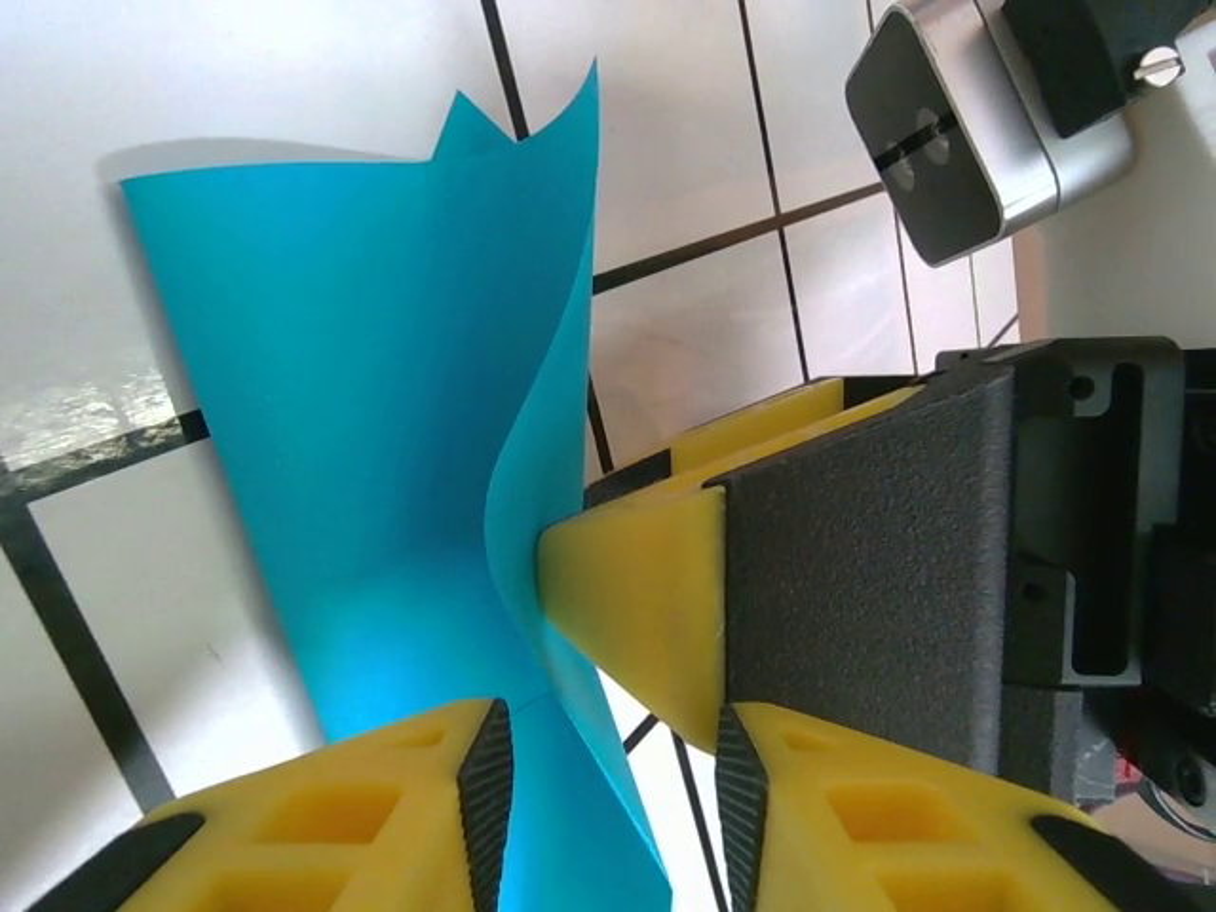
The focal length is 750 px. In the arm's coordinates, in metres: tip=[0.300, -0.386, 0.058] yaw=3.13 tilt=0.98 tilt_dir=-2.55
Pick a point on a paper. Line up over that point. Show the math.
Paper: at (361, 418)
Spot straight below the gripper: (392, 673)
Gap right in the picture ~ -0.006 m
Gap up in the picture ~ 0.042 m
Picture right, in the arm's axes = (cos(yaw), sin(yaw)) = (cos(3.13), sin(3.13)) = (-1.000, 0.012)
Picture up, in the arm's axes = (-sin(yaw), cos(yaw)) = (-0.012, -1.000)
Move = gap right * picture right + gap up * picture up = -0.006 * (-1.000, 0.012) + 0.042 * (-0.012, -1.000) = (0.005, -0.042) m
Target = tip + move = (0.300, -0.386) + (0.005, -0.042) = (0.305, -0.428) m
Length of the move = sqrt(0.005**2 + (-0.042)**2) = 0.042 m
Already lined up (within 0.02 m)? 0.042 >= 0.02, so no
